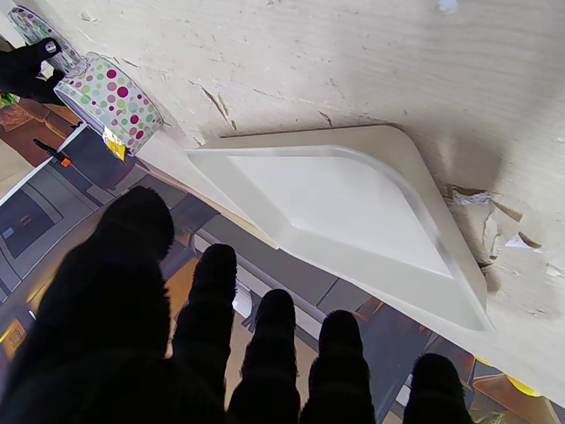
Query: Looking at this photo, is the point at (356, 255) farther from the camera than the point at (89, 221)? Answer yes or no.
Result: no
Query: Of the point at (380, 124) and the point at (532, 178), which is a longer way from the camera?
Result: point at (380, 124)
Query: the point at (233, 237) or the point at (338, 99) nearer to camera
Result: point at (338, 99)
Query: Give me the depth of the point at (439, 40). Measure in cm.
Result: 14
